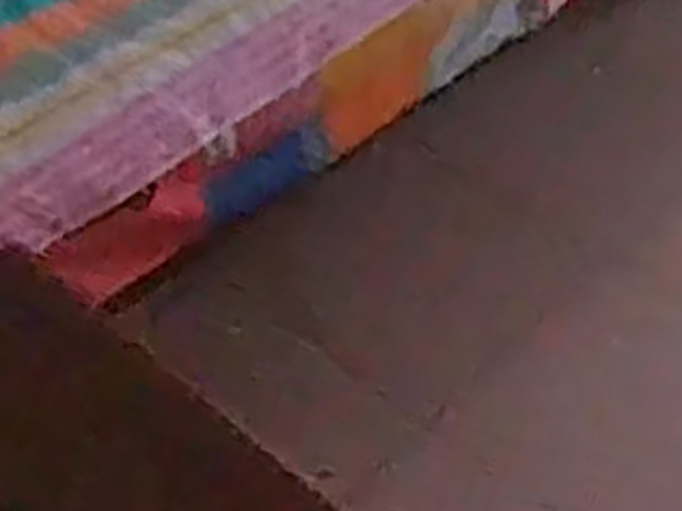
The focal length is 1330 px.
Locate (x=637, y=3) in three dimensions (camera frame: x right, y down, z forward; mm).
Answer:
(536, -456, 2429)

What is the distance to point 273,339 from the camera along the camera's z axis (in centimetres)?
200.4

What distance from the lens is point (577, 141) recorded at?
8.030 ft

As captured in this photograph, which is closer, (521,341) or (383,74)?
(383,74)

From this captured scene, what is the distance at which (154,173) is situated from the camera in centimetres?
131.8

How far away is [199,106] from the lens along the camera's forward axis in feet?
4.49

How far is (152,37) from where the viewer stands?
4.705ft

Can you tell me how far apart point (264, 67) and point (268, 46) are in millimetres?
32

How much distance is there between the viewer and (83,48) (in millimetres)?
1404

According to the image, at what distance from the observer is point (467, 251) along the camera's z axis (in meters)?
2.20

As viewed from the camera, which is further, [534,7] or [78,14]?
[534,7]

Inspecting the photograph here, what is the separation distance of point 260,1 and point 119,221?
34.5 cm

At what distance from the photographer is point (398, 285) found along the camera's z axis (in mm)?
2132

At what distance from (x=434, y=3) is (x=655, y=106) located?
1.05 m

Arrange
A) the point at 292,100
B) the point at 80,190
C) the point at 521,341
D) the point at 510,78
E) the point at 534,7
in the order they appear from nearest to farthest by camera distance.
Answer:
the point at 80,190
the point at 292,100
the point at 534,7
the point at 521,341
the point at 510,78

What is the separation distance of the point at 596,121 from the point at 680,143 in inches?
6.27

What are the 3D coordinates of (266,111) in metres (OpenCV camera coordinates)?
(-0.078, -0.152, 1.401)

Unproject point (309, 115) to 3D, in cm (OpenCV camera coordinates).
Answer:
(-3.4, -15.3, 145.3)

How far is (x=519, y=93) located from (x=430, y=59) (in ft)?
2.96

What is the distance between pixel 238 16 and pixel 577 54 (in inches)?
44.21

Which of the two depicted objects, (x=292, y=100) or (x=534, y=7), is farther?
(x=534, y=7)

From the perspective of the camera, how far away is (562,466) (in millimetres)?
1980

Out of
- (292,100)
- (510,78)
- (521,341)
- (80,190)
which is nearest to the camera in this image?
(80,190)
